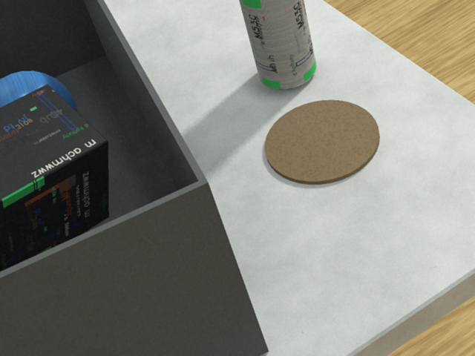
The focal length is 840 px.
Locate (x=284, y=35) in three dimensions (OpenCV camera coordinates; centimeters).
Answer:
(3.9, -12.0, 70.3)

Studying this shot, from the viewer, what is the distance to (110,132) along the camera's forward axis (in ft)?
2.489

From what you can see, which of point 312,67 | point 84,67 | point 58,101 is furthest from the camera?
point 84,67

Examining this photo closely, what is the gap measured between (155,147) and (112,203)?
0.065 m

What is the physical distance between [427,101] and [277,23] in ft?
0.462

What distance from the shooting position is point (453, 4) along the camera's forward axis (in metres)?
1.929

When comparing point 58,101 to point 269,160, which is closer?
point 58,101

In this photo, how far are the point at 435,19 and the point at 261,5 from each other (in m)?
1.314

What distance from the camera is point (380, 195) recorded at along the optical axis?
2.104 feet

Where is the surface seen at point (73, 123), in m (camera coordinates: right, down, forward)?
(-0.098, -0.033, 0.504)

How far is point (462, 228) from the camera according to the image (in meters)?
0.603

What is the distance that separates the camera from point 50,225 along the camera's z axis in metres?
0.512

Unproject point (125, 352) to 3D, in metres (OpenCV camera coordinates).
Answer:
(-0.068, 0.106, 0.511)

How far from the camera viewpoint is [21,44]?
0.800 metres

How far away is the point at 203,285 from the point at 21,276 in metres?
0.111

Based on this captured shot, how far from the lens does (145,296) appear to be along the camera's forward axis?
0.486 meters

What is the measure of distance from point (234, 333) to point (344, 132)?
223 mm

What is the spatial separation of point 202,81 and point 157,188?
136mm

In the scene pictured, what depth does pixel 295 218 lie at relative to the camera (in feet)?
2.114

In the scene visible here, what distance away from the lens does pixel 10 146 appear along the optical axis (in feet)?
1.599

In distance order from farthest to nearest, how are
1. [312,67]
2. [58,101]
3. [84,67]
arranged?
[84,67], [312,67], [58,101]

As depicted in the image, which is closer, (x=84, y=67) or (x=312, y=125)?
(x=312, y=125)
